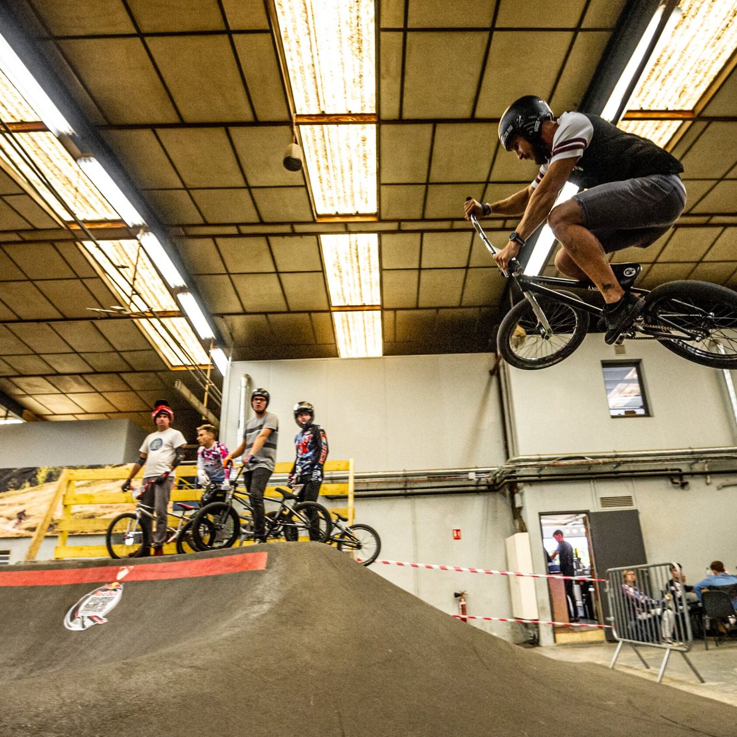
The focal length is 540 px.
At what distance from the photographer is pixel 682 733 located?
9.50 ft

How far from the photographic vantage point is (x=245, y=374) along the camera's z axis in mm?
13225

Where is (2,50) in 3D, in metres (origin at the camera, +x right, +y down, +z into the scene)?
(-4.70, -4.09, 6.99)

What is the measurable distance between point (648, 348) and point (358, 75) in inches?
360

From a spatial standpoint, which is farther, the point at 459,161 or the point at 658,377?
the point at 658,377

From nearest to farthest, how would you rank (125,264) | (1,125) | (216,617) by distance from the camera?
(216,617) < (1,125) < (125,264)

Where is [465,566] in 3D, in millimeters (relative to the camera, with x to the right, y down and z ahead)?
(2085, 4243, 11736)

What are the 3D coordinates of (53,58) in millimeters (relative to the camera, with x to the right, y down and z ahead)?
(-4327, -4258, 7456)

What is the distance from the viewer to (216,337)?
13.3 metres

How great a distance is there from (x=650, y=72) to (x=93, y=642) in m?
9.19

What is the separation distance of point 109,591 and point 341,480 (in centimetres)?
786

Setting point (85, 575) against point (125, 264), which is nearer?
point (85, 575)

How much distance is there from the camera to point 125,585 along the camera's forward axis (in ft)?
15.1

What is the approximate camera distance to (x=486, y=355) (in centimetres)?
1343

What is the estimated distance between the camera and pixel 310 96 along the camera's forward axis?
7.87 metres

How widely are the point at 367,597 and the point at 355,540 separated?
3.28 m

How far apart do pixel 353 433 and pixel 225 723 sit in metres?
10.7

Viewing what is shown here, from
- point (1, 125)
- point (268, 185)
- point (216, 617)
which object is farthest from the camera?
point (268, 185)

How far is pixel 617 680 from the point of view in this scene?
4.16 meters

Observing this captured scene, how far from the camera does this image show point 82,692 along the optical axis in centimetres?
205

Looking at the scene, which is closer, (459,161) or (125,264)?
(459,161)

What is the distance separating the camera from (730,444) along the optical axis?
11878mm

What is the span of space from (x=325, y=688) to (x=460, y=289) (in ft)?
34.0
